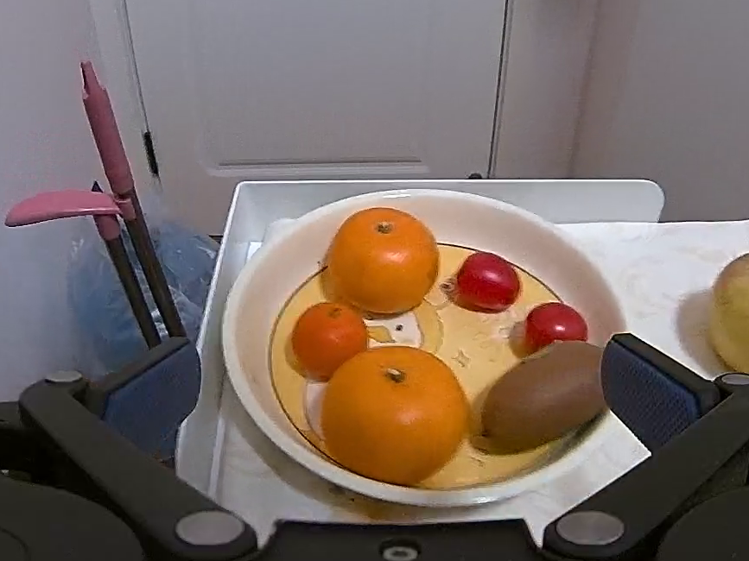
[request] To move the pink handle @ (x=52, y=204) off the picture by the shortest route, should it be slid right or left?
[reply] left
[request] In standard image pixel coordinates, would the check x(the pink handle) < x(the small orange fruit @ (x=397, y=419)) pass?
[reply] yes
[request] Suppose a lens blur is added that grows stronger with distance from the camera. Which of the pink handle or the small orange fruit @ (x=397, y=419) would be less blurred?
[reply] the small orange fruit
